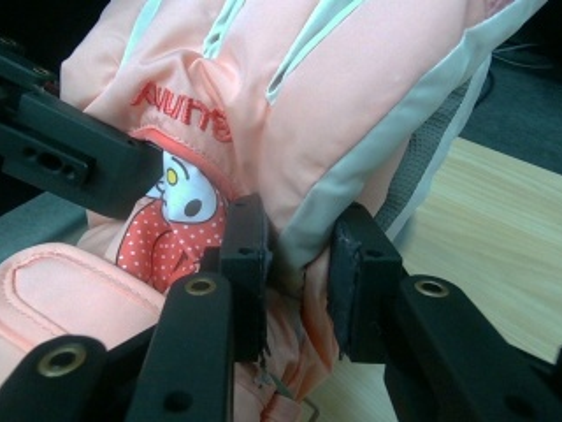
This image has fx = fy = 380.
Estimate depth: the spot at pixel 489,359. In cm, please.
5.4 cm.
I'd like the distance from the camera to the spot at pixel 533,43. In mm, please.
1607 mm.
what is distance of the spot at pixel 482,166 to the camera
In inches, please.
15.7 in.
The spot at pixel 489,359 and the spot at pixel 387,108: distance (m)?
0.047 m.
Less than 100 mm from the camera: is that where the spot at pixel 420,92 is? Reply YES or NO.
YES.
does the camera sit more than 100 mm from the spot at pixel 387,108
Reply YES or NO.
NO.
